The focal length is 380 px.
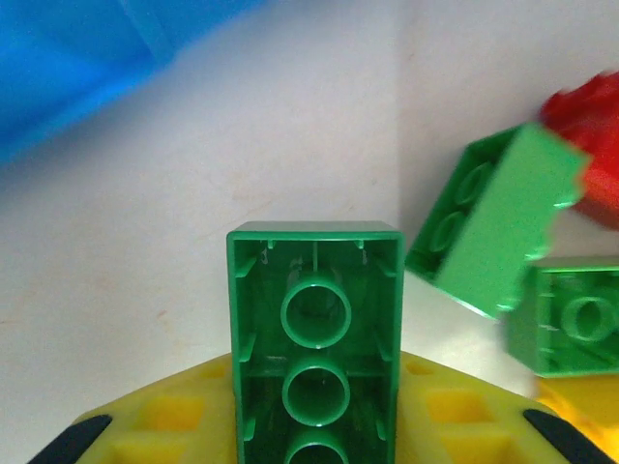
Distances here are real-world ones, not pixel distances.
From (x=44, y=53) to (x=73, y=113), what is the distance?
24mm

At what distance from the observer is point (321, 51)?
0.121 metres

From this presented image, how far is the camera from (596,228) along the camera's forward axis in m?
0.129

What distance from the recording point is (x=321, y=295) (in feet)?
0.266

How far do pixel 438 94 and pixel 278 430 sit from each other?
0.109 m

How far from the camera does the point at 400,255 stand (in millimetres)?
69

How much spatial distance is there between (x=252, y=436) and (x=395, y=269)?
45mm

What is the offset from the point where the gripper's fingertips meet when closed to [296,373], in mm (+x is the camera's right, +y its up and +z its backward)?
(-4, 7, 20)

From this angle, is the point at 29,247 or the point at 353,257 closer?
the point at 353,257

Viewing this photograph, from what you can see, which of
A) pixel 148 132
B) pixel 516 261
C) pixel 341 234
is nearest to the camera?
pixel 341 234

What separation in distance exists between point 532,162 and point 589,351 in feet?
0.200

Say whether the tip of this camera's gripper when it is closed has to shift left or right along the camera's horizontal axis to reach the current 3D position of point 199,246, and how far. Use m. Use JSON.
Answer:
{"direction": "left", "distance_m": 0.038}

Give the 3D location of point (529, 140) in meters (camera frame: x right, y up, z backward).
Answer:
(0.055, 0.023, -0.094)

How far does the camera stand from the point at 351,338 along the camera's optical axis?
8.4 cm

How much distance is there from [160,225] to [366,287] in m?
0.074

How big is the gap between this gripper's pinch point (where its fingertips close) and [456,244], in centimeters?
4.7

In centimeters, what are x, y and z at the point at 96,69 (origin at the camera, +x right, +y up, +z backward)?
(-5.0, 3.8, -8.7)

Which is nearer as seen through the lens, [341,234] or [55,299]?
[341,234]

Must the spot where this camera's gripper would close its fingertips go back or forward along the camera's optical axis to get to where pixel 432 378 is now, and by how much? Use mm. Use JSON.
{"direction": "back", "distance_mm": 18}

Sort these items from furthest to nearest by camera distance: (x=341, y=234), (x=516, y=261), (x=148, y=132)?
(x=148, y=132) > (x=516, y=261) > (x=341, y=234)

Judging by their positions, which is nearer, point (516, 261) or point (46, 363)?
point (516, 261)

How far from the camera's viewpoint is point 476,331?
13.0 centimetres

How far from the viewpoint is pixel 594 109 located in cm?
9.9

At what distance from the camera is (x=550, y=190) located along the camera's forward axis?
9.5cm

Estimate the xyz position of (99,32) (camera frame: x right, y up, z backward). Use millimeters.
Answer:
(-43, 41, -78)

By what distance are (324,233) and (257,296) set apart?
0.079 ft

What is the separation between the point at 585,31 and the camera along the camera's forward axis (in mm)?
124
